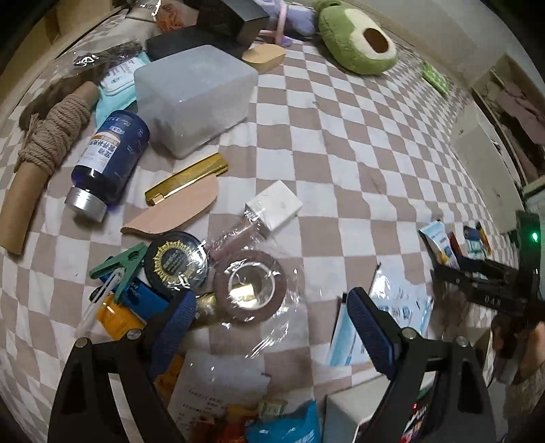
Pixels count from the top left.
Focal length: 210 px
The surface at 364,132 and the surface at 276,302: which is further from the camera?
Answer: surface at 364,132
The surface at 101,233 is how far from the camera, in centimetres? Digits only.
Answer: 13.4
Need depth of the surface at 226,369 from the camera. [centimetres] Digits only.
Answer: 12.8
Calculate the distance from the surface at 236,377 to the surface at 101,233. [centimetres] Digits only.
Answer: 15.9
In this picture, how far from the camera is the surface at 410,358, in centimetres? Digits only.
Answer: 5.2
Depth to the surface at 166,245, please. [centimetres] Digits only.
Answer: 13.6
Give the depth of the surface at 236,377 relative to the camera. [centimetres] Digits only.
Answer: 12.8
